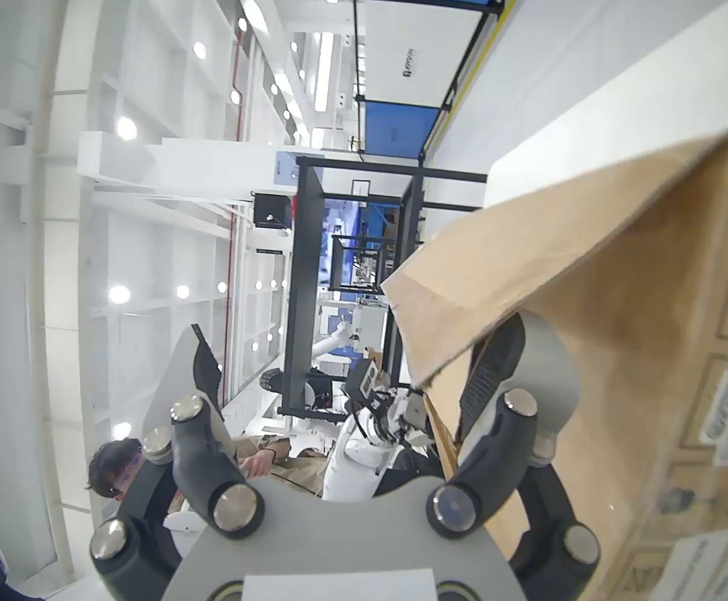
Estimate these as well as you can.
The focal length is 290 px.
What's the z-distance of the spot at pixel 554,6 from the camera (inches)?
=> 55.0 inches
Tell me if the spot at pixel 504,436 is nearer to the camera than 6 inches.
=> yes
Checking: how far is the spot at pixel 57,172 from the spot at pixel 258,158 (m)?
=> 1.988 meters
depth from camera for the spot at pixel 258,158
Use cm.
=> 349.7 centimeters
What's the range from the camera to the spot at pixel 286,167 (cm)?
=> 352.4 centimeters
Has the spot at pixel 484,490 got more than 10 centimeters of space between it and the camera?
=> no
